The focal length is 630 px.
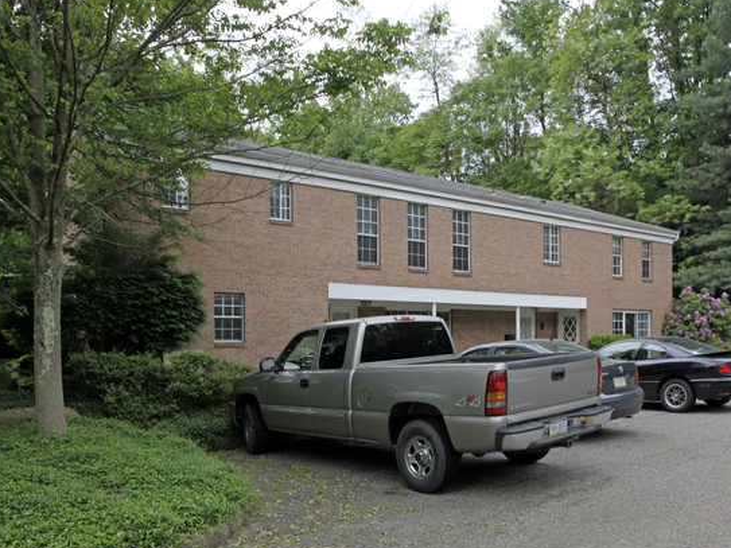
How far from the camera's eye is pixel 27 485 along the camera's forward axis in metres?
5.39

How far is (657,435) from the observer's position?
9.38 meters

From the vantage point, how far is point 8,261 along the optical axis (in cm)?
964

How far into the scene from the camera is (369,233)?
19270mm

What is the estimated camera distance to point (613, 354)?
12938 mm

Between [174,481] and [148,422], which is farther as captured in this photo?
[148,422]

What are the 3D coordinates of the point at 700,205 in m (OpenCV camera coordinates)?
(19.35, -3.96, 36.64)

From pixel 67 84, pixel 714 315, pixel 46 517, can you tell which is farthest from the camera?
pixel 714 315

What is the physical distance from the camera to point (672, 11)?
39.7 metres

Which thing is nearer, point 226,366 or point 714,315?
point 226,366

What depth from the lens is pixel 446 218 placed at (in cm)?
2138

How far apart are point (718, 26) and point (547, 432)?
36712 millimetres

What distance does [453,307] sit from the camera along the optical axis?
23385mm

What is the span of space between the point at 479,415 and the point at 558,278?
2022cm

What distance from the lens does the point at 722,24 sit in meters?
34.6

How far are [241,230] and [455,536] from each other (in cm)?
1244

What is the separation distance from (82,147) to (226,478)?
410 cm

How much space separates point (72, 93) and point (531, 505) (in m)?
6.60

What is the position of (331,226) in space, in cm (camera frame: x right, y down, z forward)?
(-97, -136, 1819)

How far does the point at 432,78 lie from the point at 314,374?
4218 centimetres

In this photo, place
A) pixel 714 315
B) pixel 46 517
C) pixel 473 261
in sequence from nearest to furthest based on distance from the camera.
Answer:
1. pixel 46 517
2. pixel 473 261
3. pixel 714 315

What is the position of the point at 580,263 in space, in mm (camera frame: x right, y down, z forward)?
(8866, -442, 26060)

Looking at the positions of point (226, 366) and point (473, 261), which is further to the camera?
point (473, 261)
